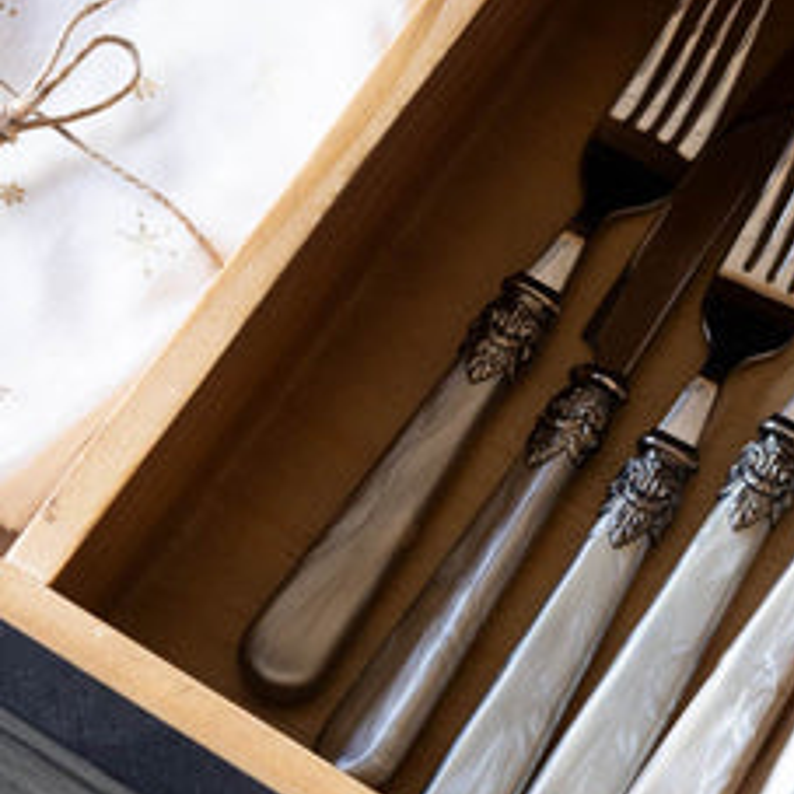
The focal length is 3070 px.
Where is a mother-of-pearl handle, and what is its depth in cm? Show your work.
Pixel: (400, 487)
Endpoints: (260, 690), (575, 232)
Span in the image = √((575 - 260)² + (690 - 232)²) = 556 px
Physical span ≈ 13.0 cm
Distance = focal length × physical span / span in the image = 3070 × 13.0 / 556 = 71.8 cm
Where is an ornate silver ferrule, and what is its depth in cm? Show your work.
Pixel: (648, 491)
Endpoints: (613, 543), (680, 442)
Span in the image = √((680 - 613)² + (543 - 442)²) = 121 px
Physical span ≈ 2.8 cm
Distance = focal length × physical span / span in the image = 3070 × 2.8 / 121 = 71.0 cm
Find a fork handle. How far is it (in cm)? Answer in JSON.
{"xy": [659, 655], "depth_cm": 69.9}
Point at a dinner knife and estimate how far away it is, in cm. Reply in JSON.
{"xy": [571, 424], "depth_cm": 72.4}
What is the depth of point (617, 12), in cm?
79.8
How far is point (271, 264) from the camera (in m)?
0.67
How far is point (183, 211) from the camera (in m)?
0.72
